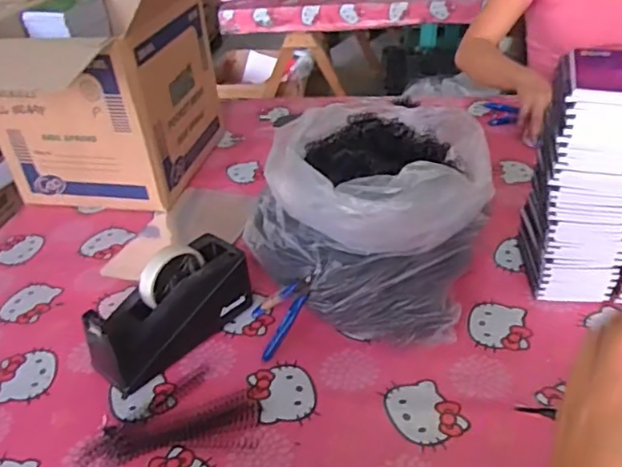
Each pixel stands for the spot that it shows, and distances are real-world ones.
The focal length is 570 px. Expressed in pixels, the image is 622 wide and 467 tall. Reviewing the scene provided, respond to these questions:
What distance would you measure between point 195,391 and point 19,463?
195 mm

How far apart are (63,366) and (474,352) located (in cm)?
50.8

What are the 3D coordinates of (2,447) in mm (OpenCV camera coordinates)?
(-336, 233, 621)

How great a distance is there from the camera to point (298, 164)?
0.667m

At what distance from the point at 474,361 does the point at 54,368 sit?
51.8 cm

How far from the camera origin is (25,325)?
0.802 m

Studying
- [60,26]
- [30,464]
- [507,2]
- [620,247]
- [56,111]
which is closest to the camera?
[30,464]

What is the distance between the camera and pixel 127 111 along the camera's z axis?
89.9 centimetres

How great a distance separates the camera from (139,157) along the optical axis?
95.5 centimetres

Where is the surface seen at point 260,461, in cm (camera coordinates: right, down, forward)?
(-5.2, 23.4, 58.7)

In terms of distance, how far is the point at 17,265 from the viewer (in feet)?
2.996

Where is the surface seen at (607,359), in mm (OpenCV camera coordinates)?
(175, 74, 337)

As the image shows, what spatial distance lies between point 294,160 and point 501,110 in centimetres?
71.5

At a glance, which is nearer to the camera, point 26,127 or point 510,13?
point 26,127

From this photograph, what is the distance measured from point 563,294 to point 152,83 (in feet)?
2.288

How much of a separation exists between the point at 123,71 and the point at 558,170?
625mm

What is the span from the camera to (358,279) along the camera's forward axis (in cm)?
68.9

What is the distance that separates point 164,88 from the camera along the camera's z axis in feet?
3.201

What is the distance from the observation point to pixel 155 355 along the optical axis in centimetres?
67.3

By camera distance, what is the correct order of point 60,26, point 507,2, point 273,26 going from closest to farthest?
point 60,26, point 507,2, point 273,26

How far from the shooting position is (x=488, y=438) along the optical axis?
59.2 centimetres

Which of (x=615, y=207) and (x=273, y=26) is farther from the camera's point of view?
(x=273, y=26)

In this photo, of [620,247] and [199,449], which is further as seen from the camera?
[620,247]
